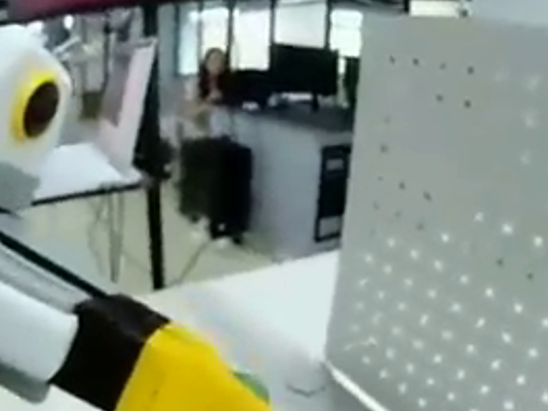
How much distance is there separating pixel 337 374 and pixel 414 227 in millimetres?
208

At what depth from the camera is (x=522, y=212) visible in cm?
27.1

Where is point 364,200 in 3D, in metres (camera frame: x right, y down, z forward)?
(0.083, -0.005, 0.400)

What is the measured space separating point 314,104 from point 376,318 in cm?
291.1

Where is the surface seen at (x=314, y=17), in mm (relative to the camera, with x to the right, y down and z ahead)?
(495, -2157, 4728)

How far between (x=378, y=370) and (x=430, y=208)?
174mm

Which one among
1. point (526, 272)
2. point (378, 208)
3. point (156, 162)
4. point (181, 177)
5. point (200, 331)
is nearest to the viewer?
point (526, 272)

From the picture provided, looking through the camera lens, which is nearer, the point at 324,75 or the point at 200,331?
the point at 200,331

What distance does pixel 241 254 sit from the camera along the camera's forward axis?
2.721 m

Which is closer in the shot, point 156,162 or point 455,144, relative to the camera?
point 455,144

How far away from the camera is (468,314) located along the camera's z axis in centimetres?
31.7

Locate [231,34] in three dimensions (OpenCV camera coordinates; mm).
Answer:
(-534, -2297, 5560)

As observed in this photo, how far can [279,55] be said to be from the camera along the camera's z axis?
2988 mm

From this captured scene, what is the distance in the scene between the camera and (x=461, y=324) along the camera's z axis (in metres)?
0.323

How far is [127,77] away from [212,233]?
2010 mm

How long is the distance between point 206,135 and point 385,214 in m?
2.728

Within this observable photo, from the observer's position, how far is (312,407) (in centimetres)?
41.6

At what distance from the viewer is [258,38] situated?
5472 millimetres

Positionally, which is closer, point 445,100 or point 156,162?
point 445,100

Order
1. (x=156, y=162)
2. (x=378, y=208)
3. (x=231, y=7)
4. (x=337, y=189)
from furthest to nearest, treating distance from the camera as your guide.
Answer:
(x=231, y=7) → (x=337, y=189) → (x=156, y=162) → (x=378, y=208)

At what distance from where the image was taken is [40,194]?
2.203ft

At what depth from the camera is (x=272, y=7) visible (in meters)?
5.191

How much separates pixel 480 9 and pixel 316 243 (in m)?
1.876
